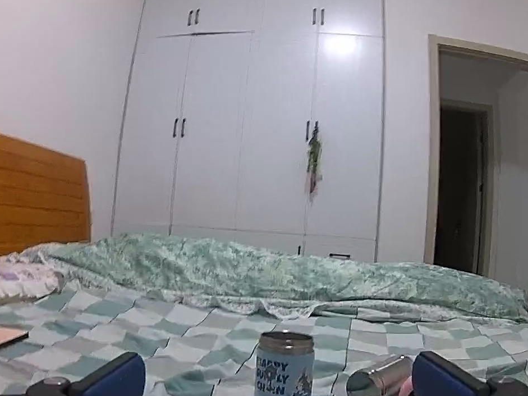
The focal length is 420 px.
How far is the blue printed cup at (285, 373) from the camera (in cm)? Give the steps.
Actual span ≈ 8.0 cm
Endpoints: (255, 372), (313, 375)
Span in the image = sqrt((313 - 255)^2 + (375 - 372)^2) = 58 px
Depth = focal length * actual span / span in the image = 420 * 8.0 / 58 = 57.9 cm
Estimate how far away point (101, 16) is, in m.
2.14
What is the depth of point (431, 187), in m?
2.43
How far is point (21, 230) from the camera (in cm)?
162.2
